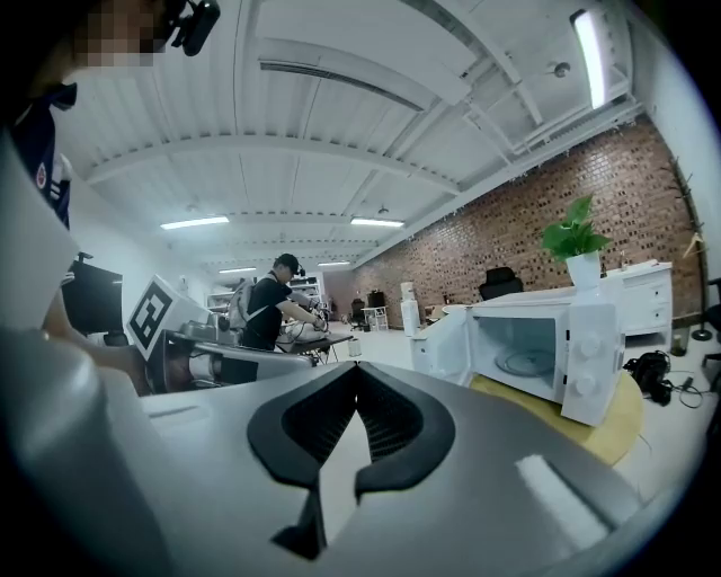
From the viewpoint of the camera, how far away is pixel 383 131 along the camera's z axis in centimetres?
161.2

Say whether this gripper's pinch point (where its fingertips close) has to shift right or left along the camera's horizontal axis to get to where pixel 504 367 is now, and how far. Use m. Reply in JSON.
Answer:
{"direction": "right", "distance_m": 0.449}

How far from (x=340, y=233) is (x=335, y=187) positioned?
1950 mm

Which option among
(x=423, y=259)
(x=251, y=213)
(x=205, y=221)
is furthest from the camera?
(x=423, y=259)

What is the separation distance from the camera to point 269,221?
3.01m

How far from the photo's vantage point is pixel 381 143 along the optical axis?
1808 mm

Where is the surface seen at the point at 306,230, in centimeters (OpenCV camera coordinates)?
(-130.5, -131.5, 400.9)

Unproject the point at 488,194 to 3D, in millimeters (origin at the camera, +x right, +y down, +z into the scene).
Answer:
(2165, -1505, 2279)

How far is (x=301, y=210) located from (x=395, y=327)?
4008 mm

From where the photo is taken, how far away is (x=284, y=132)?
1.41 m

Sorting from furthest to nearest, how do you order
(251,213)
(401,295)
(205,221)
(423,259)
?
(401,295), (423,259), (251,213), (205,221)

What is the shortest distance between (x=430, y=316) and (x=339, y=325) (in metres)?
3.31

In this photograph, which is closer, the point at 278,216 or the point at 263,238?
the point at 278,216

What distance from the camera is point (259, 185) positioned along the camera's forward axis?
2158 millimetres

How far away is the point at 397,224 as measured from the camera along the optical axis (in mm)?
3491

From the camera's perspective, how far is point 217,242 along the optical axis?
357.5 centimetres

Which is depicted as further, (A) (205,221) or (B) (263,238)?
(B) (263,238)

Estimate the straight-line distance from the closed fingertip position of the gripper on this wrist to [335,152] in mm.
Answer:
2311

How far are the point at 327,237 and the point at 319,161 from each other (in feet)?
8.94

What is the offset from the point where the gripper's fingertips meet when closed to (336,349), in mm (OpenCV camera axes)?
(-522, 1435, 3553)

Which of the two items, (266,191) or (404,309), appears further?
(404,309)

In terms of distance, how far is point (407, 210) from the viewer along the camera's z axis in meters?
3.67

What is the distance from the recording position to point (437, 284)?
11.519 feet

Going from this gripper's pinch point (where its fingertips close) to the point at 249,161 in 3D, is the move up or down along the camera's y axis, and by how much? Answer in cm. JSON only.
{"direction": "up", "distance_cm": 161.0}

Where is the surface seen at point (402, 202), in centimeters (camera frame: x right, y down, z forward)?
(90.0, -170.9, 332.6)

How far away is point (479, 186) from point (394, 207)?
1.75m

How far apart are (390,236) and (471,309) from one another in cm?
475.2
